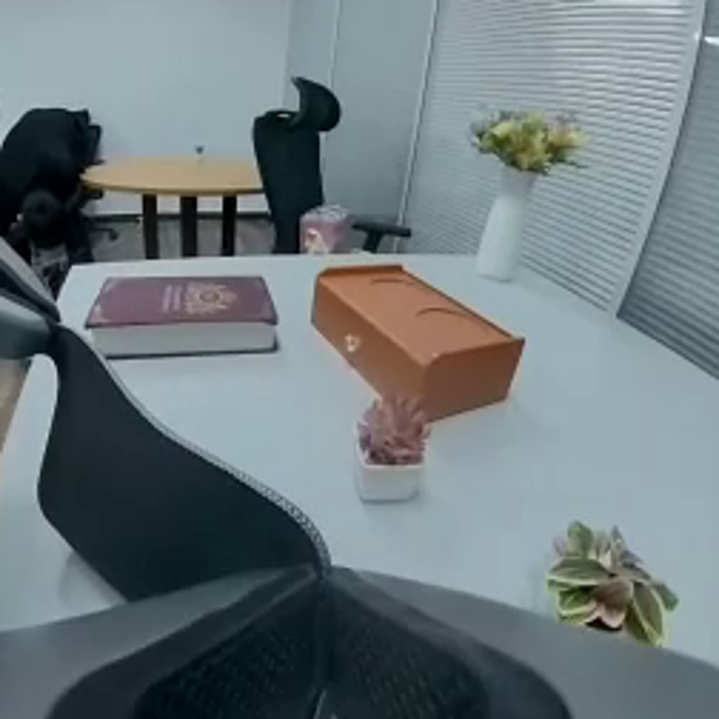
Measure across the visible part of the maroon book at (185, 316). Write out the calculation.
Real span ≈ 21.8 cm
Endpoints: (87, 316), (275, 316)
Span in the image = 275 − 87 = 188 px
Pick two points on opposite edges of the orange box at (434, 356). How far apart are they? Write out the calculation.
Real span ≈ 26.2 cm
Endpoints: (316, 286), (502, 397)
Span in the image = √((502 − 316)² + (397 − 286)²) = 217 px
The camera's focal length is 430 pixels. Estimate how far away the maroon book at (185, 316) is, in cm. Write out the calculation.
Distance = focal length × real span / span in the image = 430 × 21.8 / 188 = 49.9 cm
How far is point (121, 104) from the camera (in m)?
2.945
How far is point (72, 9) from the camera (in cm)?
247.5
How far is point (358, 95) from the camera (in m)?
2.075
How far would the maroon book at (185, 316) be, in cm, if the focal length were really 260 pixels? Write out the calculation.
Distance = focal length × real span / span in the image = 260 × 21.8 / 188 = 30.1 cm
